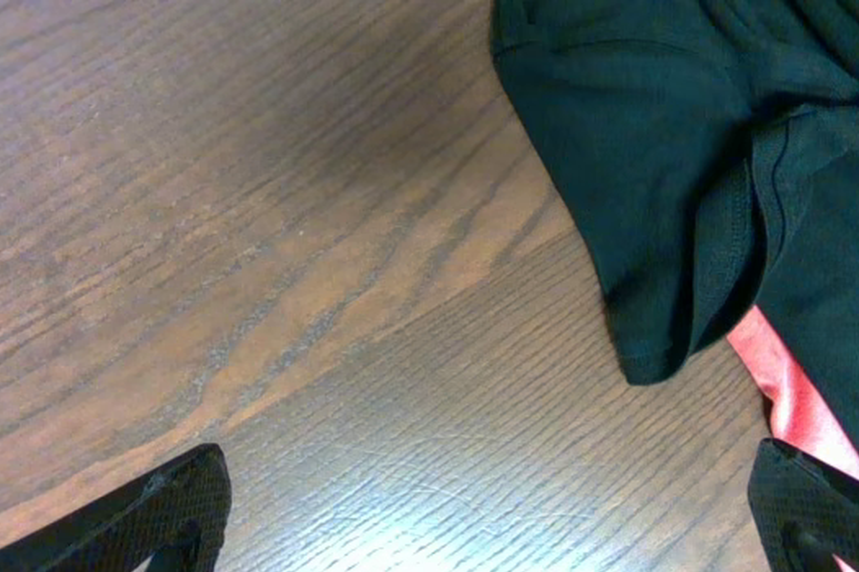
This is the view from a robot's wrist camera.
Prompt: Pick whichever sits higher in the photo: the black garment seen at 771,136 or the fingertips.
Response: In the photo, the black garment seen at 771,136 appears higher than the fingertips.

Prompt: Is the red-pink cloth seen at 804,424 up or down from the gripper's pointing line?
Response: Go down.

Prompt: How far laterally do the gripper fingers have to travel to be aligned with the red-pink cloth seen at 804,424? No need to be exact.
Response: Looks like 15 centimetres right.

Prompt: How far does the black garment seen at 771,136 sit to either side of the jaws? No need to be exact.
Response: Looks like 13 centimetres right.

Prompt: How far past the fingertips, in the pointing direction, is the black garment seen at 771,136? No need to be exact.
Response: That'd be 17 centimetres.

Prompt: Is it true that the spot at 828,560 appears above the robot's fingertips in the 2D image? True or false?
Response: False.

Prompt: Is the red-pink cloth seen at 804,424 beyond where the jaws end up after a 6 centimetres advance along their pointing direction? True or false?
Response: true

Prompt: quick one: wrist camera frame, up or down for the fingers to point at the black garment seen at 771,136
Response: Up, in the image.

